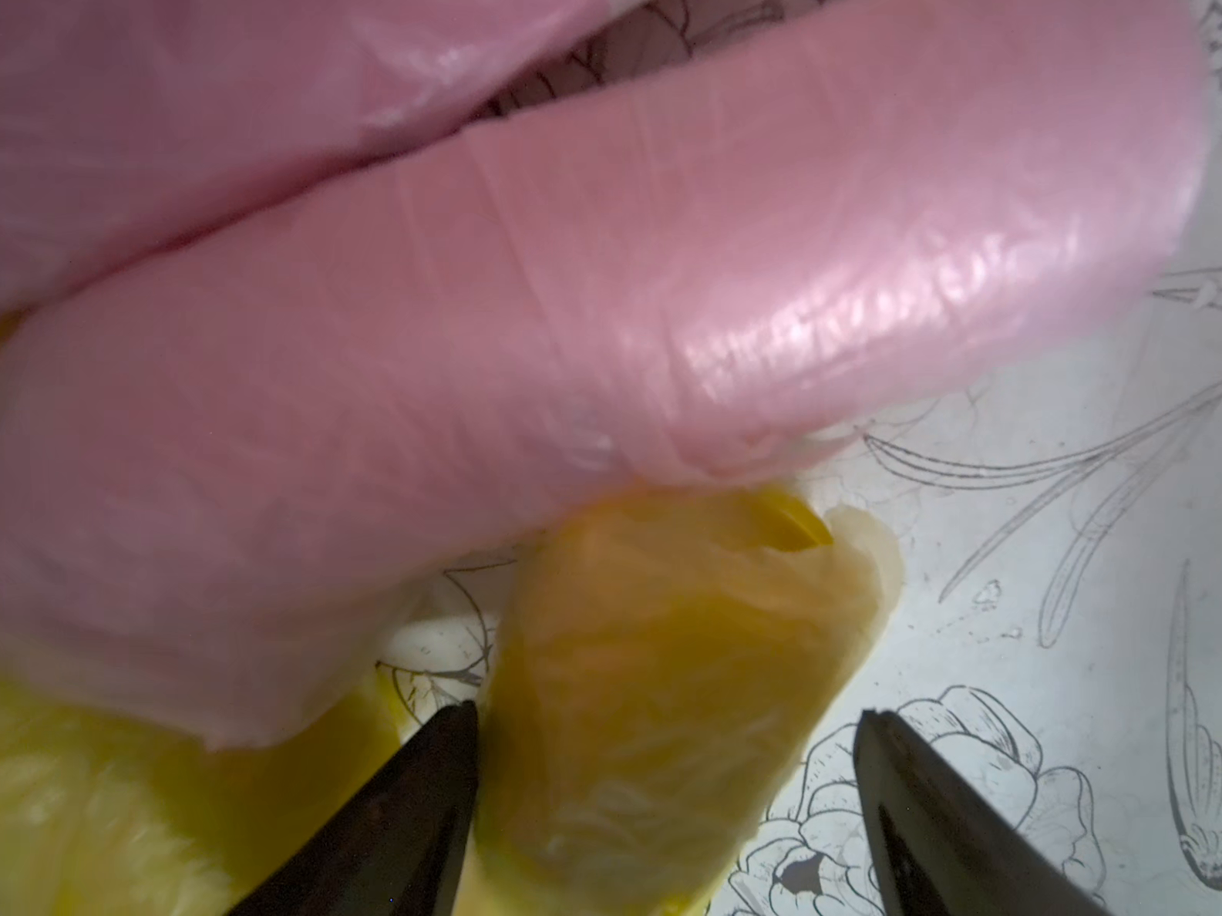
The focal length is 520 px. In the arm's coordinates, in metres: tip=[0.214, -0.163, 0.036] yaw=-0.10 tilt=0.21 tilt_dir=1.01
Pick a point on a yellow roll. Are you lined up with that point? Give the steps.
Yellow roll: pixel (661, 671)
Where the gripper would land: (672, 738)
Gap right in the picture ≈ -0.003 m
Gap up in the picture ≈ 0.031 m
Picture right, in the arm's axes = (cos(yaw), sin(yaw)) = (cos(-0.10), sin(-0.10)) = (0.995, -0.100)
Picture up, in the arm's axes = (-sin(yaw), cos(yaw)) = (0.100, 0.995)
Move = gap right * picture right + gap up * picture up = -0.003 * (0.995, -0.100) + 0.031 * (0.100, 0.995) = (0.000, 0.031) m
Goal = tip + move = (0.214, -0.163) + (0.000, 0.031) = (0.214, -0.132) m
Length of the move = sqrt(0.000^2 + 0.031^2) = 0.031 m
Lined up (within 0.02 m)? 0.031 >= 0.02, so no
